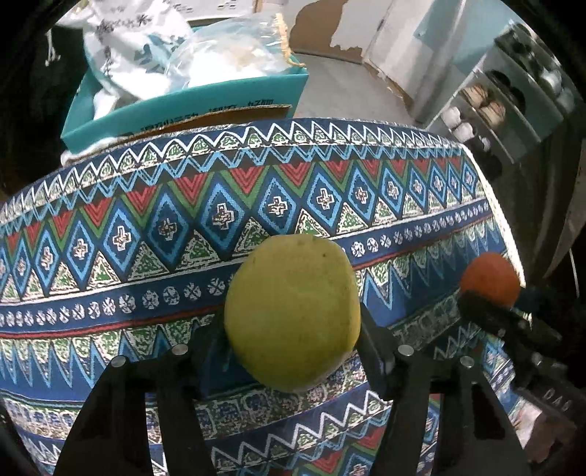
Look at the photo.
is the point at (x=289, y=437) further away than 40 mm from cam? yes
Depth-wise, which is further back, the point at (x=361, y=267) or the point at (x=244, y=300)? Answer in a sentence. Of the two, the point at (x=361, y=267) and the point at (x=244, y=300), the farther is the point at (x=361, y=267).
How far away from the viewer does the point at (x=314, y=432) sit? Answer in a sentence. Judging by eye, the point at (x=314, y=432) is 108 mm from the camera.
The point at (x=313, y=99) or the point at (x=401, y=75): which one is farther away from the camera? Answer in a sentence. In this photo, of the point at (x=313, y=99) and the point at (x=401, y=75), the more distant one is the point at (x=401, y=75).
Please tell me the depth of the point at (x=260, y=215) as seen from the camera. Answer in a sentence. From the lens, the point at (x=260, y=215) is about 144 mm away.
